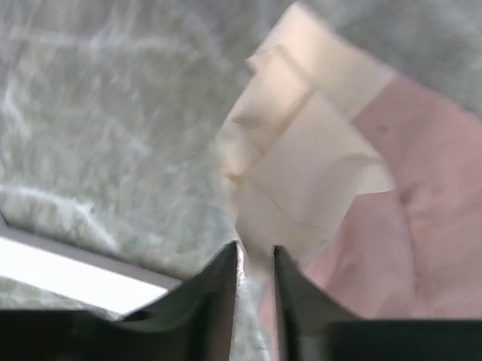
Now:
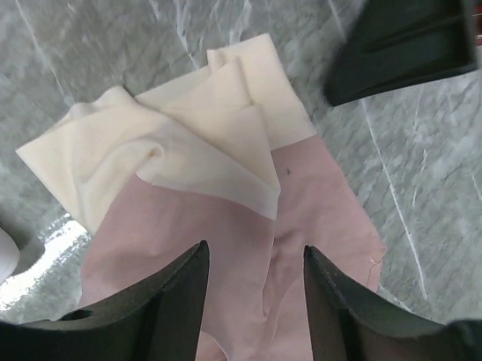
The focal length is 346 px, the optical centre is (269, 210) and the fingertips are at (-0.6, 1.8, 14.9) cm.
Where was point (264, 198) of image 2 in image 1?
[363, 176]
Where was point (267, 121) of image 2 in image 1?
[334, 95]
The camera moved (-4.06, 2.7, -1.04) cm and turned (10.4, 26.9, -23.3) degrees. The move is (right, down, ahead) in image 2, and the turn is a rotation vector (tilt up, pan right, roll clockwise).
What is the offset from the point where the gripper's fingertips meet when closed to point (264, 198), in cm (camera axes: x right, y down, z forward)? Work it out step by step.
Match in image 1: (363, 176)
Lens distortion: small
With the camera's turn undone = (363, 176) rotated by (-10.4, -26.9, 23.3) degrees = (194, 245)
Disparity in x = 194 - 264 = -70 px
Pixels from centre = 194 - 269 = -75 px
Depth = (focal length * move right - pixels from centre * move ahead) / disparity = (346 * (-4.06) - (-75) * (-1.04)) / (-70) = (-1404.76 - 78) / (-70) = -1482.76 / (-70) = 21.2 cm
Right of the camera = (x - centre x) * depth / focal length = (264 - 269) * 21.2 / 346 = -0.3 cm
Down from the camera = (y - centre y) * depth / focal length = (198 - 210) * 21.2 / 346 = -0.7 cm
Offset = (right, down, depth) - fingertips = (-0.3, -0.7, 21.2) - (-0.6, 1.8, 14.9) = (0.3, -2.5, 6.3) cm
Would the fingertips close on that exact spot? no
